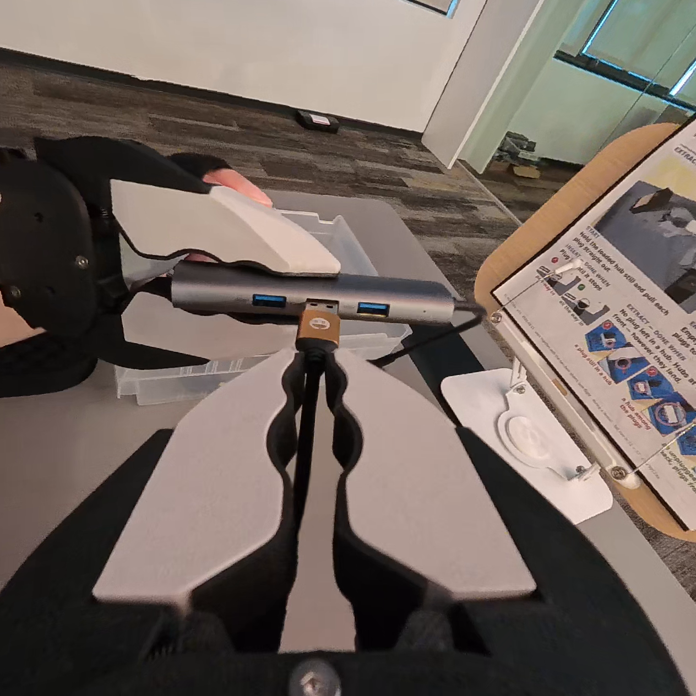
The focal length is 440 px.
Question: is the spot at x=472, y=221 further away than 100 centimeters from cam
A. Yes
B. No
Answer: A. Yes

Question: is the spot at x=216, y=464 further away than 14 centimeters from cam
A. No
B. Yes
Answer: A. No

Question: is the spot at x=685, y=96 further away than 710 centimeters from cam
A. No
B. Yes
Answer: A. No

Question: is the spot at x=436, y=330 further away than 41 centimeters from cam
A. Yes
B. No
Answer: A. Yes

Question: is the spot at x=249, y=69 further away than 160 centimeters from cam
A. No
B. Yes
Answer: B. Yes

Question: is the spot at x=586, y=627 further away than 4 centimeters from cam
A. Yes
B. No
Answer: A. Yes

